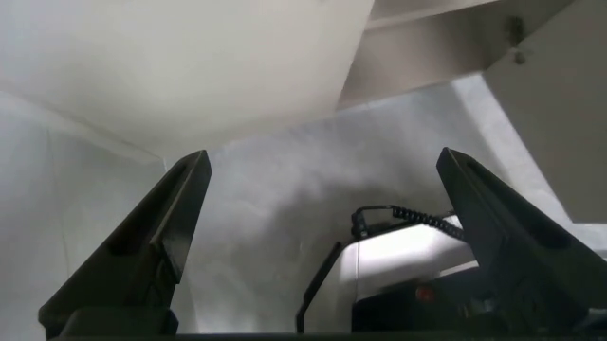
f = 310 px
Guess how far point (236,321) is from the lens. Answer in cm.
74.1

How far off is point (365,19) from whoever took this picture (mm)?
356

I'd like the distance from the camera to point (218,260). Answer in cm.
76.1

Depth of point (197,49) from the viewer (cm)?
30.3

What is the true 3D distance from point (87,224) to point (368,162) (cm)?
61.2

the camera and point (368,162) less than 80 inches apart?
Yes.

